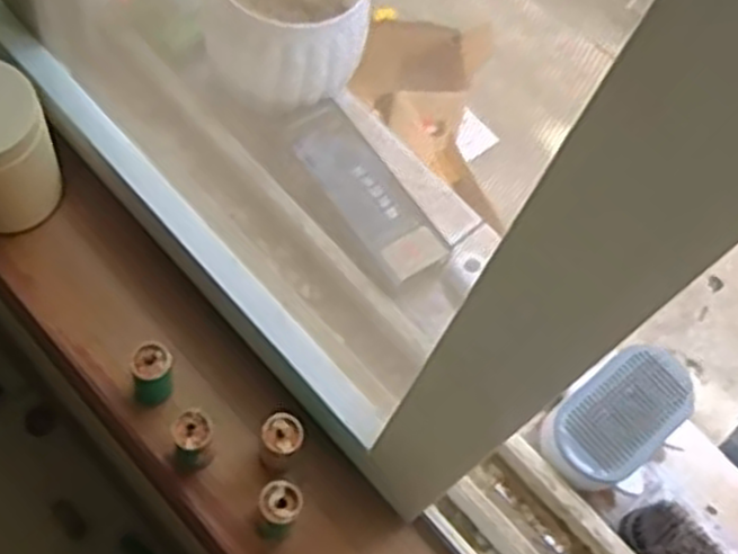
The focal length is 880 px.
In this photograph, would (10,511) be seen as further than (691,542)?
Yes

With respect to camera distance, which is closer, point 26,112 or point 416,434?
point 416,434

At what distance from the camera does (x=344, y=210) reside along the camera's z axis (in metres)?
0.593

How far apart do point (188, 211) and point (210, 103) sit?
0.381 feet

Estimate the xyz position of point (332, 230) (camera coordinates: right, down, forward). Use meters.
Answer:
(-0.026, -0.032, 0.595)

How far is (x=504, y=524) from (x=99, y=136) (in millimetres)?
347

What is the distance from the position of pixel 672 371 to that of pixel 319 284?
0.238m

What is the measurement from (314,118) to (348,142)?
30 mm

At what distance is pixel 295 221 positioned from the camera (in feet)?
1.975

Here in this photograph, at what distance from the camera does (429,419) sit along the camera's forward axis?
39.5 cm

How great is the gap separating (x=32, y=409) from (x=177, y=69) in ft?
3.002

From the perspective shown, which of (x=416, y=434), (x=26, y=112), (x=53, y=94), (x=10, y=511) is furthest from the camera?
(x=10, y=511)

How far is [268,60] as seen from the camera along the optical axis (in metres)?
0.576

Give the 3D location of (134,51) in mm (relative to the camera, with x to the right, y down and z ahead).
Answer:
(-170, -163, 626)

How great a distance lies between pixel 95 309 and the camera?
1.847 ft

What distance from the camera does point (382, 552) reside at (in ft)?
1.740

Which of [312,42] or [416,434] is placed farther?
[312,42]

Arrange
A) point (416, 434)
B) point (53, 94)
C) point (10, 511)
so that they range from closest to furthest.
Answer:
point (416, 434) < point (53, 94) < point (10, 511)

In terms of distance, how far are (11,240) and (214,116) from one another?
16.5cm

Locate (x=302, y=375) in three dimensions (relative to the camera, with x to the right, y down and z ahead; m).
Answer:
(-0.041, 0.059, 0.524)

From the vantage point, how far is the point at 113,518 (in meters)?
1.328

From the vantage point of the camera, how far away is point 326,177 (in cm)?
59.8

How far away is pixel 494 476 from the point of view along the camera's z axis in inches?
22.24
